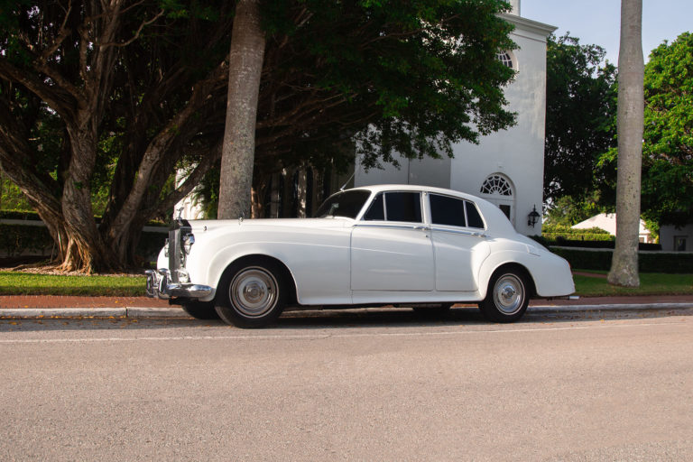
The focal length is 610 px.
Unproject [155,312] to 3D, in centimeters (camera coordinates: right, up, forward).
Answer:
(-274, -117, 873)

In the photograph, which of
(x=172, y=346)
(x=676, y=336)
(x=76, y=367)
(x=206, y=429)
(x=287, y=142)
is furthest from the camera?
(x=287, y=142)

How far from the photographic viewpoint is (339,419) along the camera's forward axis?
4055 millimetres

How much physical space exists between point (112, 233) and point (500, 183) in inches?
687

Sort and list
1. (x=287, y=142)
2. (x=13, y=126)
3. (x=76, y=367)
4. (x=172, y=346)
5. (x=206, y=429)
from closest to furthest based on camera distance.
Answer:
(x=206, y=429) → (x=76, y=367) → (x=172, y=346) → (x=13, y=126) → (x=287, y=142)

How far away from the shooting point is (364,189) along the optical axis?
866 centimetres

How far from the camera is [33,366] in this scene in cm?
523

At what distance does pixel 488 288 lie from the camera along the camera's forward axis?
888 cm

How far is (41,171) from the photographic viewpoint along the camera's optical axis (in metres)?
15.3

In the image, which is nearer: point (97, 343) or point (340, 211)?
point (97, 343)

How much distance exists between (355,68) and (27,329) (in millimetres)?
9072

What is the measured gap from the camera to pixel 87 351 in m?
5.93

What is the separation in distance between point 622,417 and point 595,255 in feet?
79.2

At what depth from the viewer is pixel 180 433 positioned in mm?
3688

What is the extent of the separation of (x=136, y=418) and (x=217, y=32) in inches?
467

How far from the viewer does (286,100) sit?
58.1 feet

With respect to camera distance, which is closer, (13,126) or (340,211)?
(340,211)

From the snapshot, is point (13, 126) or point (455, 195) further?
point (13, 126)

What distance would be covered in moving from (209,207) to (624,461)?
33.0 metres

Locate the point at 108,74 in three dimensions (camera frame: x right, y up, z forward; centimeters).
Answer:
(-548, 361, 1400)

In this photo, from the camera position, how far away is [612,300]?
13.1 m

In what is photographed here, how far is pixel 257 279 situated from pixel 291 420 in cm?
369

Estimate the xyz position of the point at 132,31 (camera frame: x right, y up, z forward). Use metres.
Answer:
(-5.33, 4.97, 15.11)
